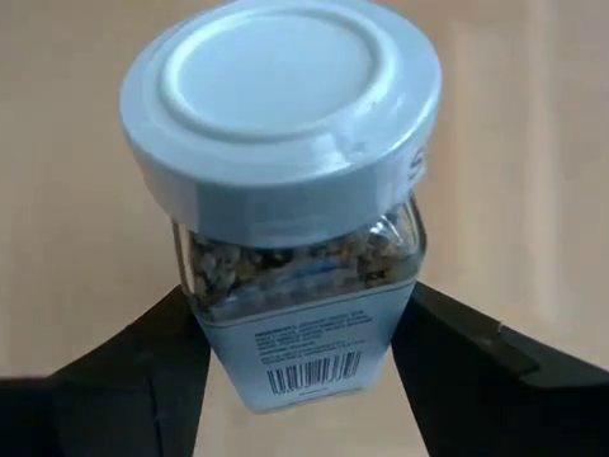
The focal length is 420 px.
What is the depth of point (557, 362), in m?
0.064
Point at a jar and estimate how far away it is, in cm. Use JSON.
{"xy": [282, 93], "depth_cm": 5.8}
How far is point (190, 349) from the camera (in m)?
0.080
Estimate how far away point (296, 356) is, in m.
0.091
